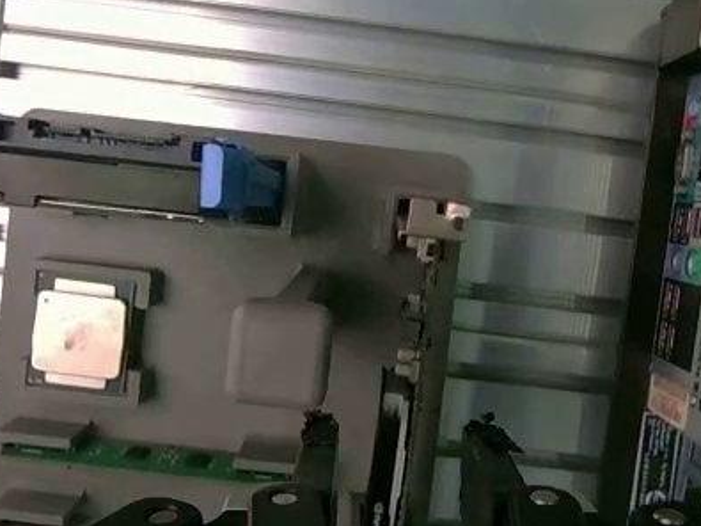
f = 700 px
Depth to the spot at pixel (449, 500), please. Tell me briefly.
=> I'd say 13.9 in.
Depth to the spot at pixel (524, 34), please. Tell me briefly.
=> I'd say 13.1 in.
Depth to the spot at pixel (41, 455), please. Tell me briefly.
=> I'd say 12.6 in.
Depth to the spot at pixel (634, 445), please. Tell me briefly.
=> I'd say 13.1 in.
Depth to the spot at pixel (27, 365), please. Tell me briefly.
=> I'd say 13.0 in.
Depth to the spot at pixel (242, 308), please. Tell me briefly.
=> I'd say 8.0 in.
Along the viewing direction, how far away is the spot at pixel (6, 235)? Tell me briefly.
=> The depth is 13.3 in.
